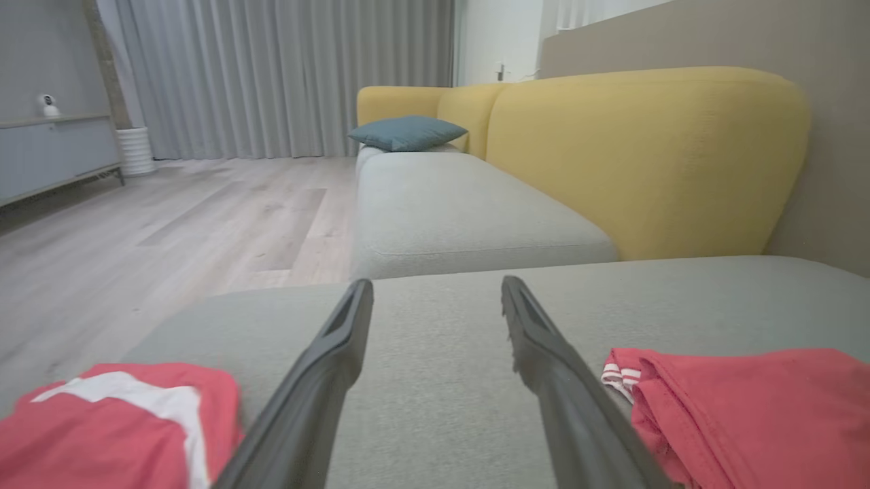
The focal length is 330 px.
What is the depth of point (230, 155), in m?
3.369
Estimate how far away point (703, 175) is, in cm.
59.7
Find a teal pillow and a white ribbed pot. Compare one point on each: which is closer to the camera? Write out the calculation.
Teal pillow: pixel (407, 132), depth ≈ 164.1 cm
White ribbed pot: pixel (134, 151), depth ≈ 251.1 cm
Comparison: 164.1 < 251.1
Answer: teal pillow
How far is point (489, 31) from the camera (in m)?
2.347
